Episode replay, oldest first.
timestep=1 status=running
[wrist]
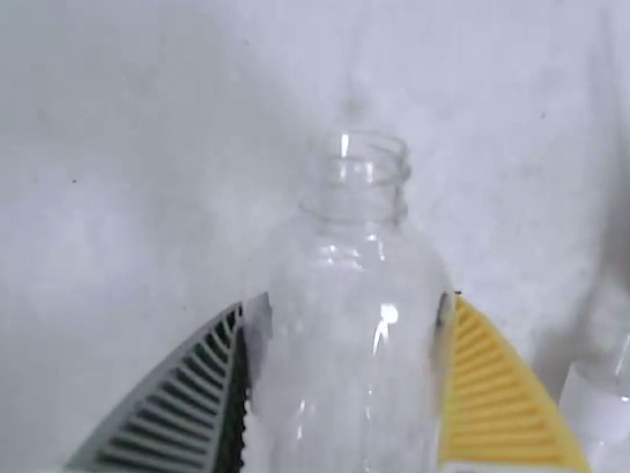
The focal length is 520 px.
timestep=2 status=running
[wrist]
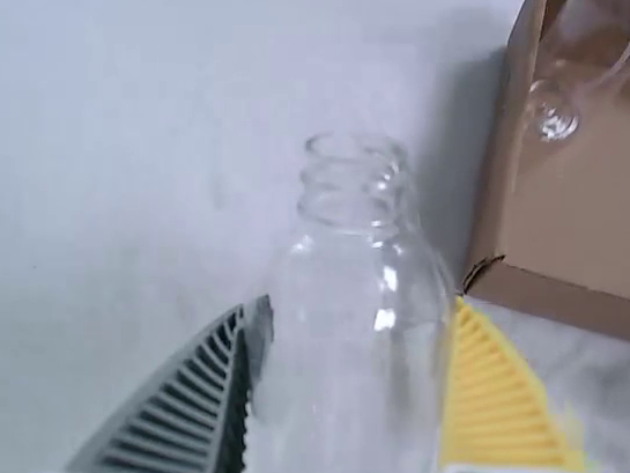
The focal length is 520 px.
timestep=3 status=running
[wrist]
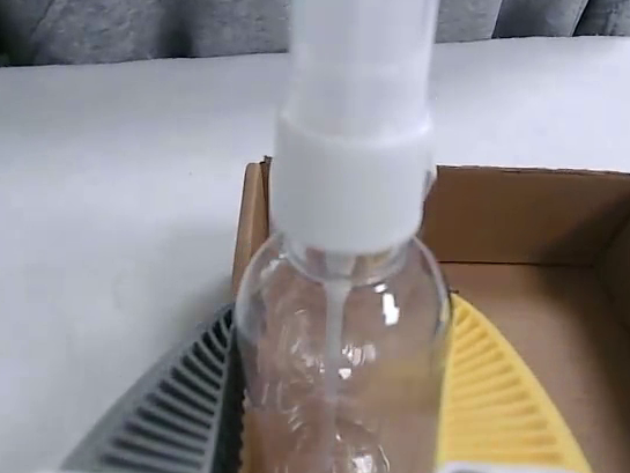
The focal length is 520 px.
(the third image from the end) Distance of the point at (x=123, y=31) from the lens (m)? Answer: Approximately 0.154 metres.
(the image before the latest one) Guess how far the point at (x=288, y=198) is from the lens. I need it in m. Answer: Approximately 0.268 metres.
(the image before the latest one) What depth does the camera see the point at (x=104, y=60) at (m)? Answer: Approximately 0.299 metres.
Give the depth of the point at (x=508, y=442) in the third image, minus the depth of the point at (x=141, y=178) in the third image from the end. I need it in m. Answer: -0.078 metres.
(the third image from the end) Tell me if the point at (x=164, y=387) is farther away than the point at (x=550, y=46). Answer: No.
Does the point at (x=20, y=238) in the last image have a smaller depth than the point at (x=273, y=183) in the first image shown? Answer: No.
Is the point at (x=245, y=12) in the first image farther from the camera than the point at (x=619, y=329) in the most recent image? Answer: No.
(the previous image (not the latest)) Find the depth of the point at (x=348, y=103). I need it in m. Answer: Approximately 0.289 metres.
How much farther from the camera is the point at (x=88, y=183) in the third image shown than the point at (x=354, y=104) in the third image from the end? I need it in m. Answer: 0.106 metres.
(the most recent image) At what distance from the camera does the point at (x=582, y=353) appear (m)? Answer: Approximately 0.201 metres.
